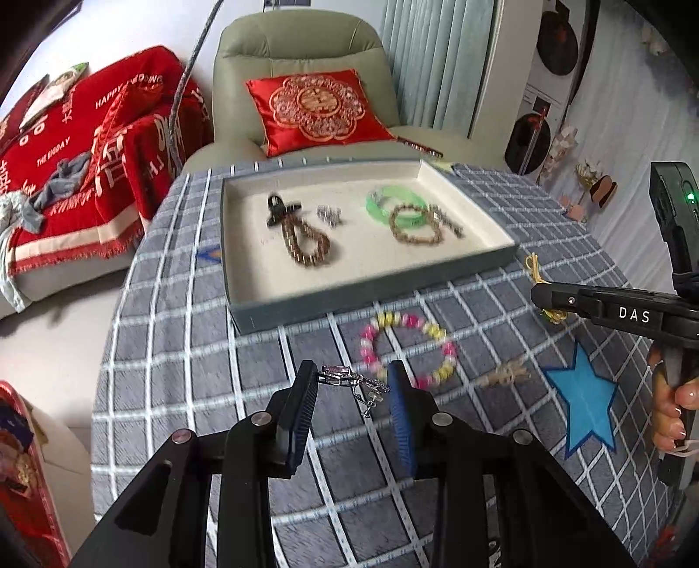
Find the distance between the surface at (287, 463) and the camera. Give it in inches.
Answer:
2.5 in
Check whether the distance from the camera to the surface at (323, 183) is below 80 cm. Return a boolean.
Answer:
true
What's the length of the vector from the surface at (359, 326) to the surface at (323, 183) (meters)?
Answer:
0.225 m
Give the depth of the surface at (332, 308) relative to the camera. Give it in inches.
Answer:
8.0 in
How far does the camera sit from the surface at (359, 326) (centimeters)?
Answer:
20.6 cm
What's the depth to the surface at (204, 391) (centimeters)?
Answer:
16.0 cm
